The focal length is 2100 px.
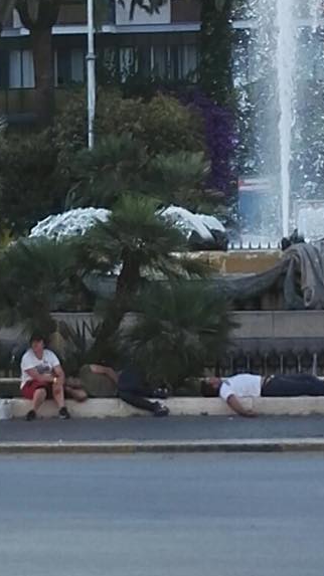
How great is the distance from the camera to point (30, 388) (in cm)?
2423

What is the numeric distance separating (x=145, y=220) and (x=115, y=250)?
0.52m

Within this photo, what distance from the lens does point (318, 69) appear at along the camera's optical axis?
62.9 metres

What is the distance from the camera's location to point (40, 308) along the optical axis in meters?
25.2

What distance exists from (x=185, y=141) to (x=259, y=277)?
3199cm

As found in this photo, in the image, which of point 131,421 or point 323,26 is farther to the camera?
point 323,26

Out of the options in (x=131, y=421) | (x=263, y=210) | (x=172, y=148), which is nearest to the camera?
(x=131, y=421)

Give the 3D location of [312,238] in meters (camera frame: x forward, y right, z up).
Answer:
(36.45, 2.62, 0.86)

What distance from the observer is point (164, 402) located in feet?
78.9

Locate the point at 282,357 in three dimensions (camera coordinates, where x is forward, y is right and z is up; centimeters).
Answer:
(2738, 157, -90)

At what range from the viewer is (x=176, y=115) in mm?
61582

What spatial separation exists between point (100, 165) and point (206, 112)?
23773 millimetres

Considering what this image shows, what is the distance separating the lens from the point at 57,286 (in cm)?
2565

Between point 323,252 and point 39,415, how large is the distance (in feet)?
20.8

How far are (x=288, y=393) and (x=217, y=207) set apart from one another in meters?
26.1

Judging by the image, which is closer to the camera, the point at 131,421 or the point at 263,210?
the point at 131,421

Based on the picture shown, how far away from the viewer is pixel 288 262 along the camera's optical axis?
2930 centimetres

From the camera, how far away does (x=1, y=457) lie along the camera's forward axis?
70.4ft

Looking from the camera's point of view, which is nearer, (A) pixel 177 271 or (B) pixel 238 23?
(A) pixel 177 271

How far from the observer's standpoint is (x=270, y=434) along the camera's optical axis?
2214 cm

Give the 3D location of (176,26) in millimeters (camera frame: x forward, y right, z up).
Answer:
(74721, 523, 9355)

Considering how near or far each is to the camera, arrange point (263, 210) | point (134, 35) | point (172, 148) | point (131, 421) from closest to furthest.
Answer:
point (131, 421)
point (263, 210)
point (172, 148)
point (134, 35)

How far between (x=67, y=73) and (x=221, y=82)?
12.1 metres
